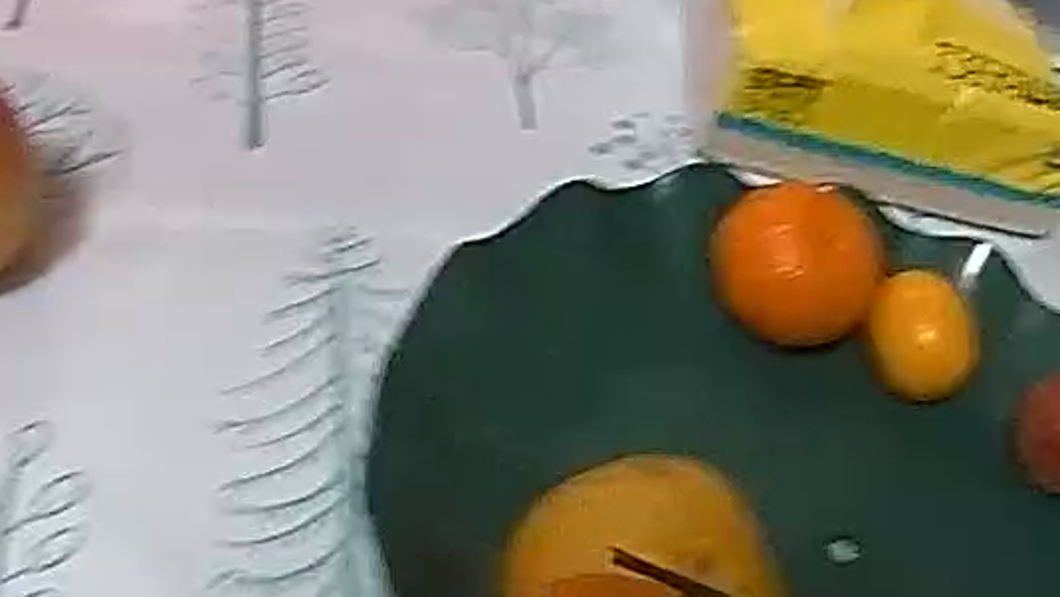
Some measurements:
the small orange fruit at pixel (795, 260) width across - 4.7cm
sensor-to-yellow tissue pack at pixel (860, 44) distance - 37.6cm
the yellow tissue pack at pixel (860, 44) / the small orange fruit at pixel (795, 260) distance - 10.3cm
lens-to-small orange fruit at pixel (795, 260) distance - 32.1cm
